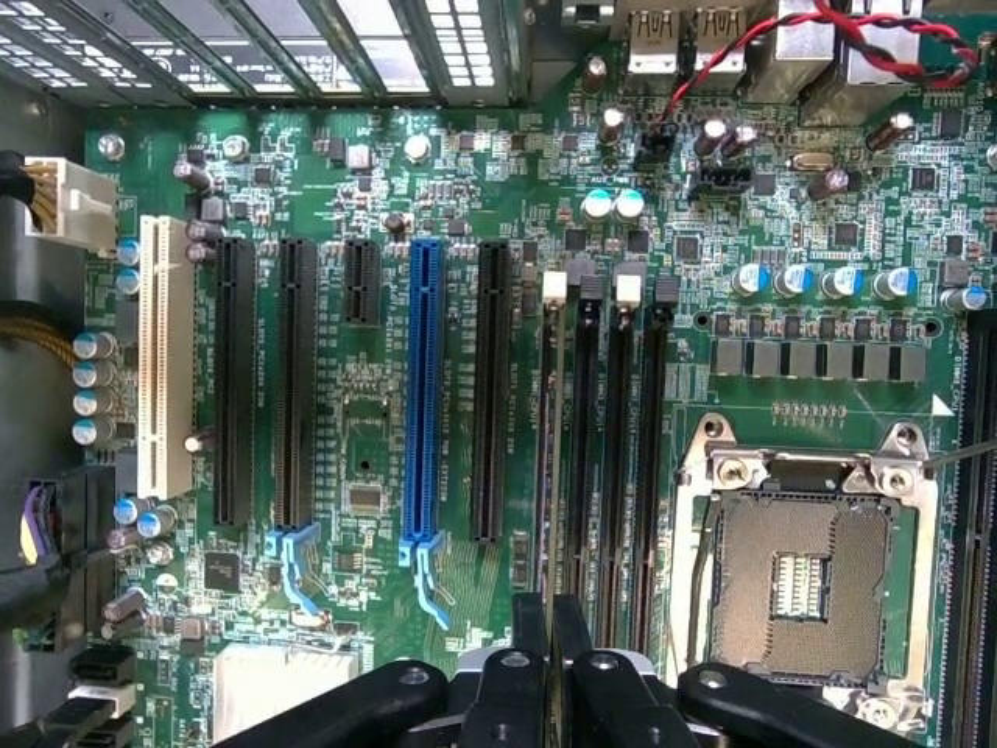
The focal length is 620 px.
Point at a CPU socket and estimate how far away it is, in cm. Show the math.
Pixel: (809, 561)
Edge pixels: (672, 546), (934, 559)
Span in the image = √((934 - 672)² + (559 - 546)²) = 262 px
True span ≈ 7.8 cm
Depth = focal length × true span / span in the image = 620 × 7.8 / 262 = 18.5 cm
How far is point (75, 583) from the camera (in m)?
0.19
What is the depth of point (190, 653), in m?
0.20
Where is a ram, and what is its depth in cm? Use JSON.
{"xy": [547, 451], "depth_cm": 19.1}
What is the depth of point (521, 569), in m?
0.19
